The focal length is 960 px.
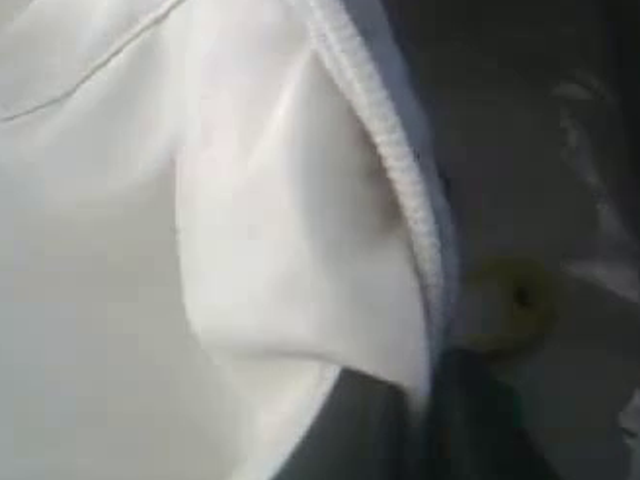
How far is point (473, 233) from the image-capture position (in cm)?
24.6

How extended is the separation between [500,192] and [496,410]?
5.88 inches

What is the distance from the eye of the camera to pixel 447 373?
0.11 metres

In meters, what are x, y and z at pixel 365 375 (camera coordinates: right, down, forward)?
(0.005, 0.015, 0.107)

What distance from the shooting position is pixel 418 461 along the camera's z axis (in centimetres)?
10.6

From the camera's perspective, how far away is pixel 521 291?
23.7cm

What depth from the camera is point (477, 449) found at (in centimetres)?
9.2

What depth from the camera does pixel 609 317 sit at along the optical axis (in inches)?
9.16

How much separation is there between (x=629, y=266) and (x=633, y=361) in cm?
2.3

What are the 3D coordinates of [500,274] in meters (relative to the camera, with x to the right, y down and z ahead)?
(0.045, 0.009, 0.239)

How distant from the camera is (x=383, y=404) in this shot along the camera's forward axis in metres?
0.10

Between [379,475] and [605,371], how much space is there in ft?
0.52

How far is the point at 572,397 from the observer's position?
233 mm

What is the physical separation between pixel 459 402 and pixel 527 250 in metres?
0.15

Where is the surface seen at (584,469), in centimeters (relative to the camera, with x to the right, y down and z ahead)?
(6.3, 5.4, 22.9)

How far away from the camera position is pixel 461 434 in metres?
0.10
